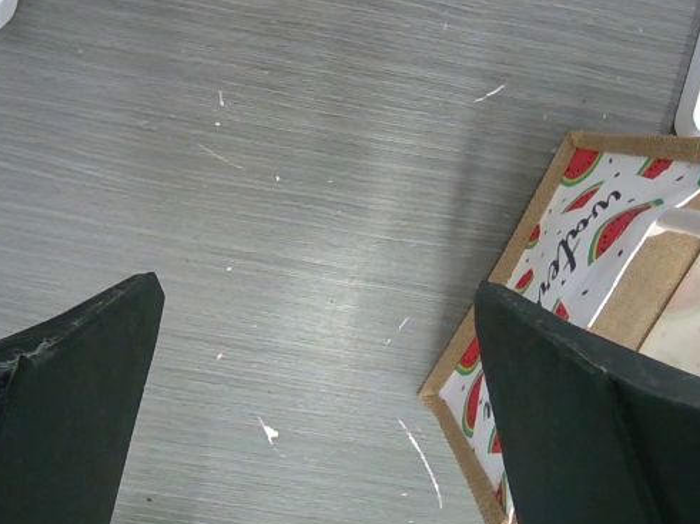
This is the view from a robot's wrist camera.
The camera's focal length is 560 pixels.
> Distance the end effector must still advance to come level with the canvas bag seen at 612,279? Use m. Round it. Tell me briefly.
0.06m from the fingertips.
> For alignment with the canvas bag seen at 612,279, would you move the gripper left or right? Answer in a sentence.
I'm going with right.
